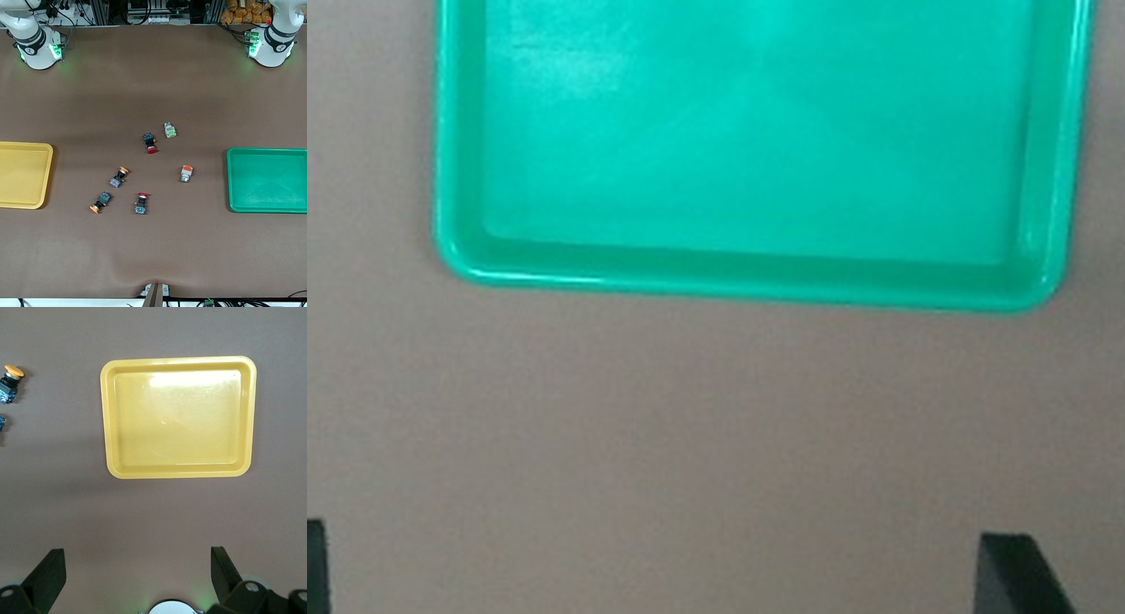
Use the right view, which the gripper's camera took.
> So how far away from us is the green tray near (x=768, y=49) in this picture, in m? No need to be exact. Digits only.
0.58
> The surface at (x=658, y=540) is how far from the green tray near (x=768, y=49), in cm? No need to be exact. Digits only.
29
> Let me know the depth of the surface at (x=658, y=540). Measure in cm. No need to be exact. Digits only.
66
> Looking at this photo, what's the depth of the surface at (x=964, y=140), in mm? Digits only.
595
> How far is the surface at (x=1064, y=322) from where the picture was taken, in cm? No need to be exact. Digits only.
62
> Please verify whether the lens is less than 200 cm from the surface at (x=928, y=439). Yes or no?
yes
